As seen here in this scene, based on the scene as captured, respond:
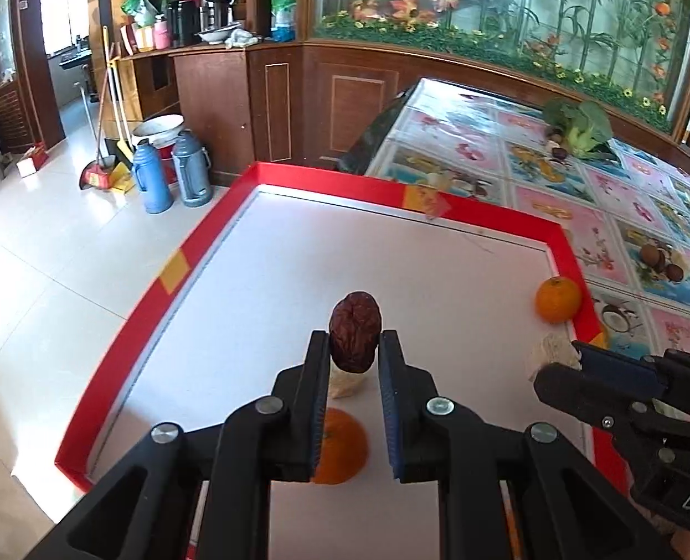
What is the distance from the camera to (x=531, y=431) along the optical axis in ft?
0.225

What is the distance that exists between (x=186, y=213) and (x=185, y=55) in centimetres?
73.0

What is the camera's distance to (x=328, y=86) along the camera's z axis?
123.3cm

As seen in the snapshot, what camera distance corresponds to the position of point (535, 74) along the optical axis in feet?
3.270

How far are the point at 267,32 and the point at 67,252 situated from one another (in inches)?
53.20

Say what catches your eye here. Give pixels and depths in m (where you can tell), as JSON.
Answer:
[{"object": "white board", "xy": [411, 268], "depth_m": 0.220}, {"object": "wrinkled dark-red date", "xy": [355, 331], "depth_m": 0.113}, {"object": "tiled floor", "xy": [22, 244]}]

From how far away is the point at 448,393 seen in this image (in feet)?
0.523

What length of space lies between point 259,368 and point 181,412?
4.7 cm

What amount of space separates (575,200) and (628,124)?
3.898 feet

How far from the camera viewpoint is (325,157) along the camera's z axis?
1490 millimetres

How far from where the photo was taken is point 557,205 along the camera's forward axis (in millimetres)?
319

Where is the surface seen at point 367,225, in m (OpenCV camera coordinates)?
(0.017, -0.040, 0.247)

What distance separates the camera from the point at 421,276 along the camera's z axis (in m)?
0.215

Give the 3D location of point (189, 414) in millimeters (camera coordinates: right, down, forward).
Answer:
(-75, 66, 144)

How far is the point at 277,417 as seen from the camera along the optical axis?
0.077 metres

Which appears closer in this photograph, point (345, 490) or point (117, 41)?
point (345, 490)

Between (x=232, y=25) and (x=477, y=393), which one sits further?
(x=232, y=25)
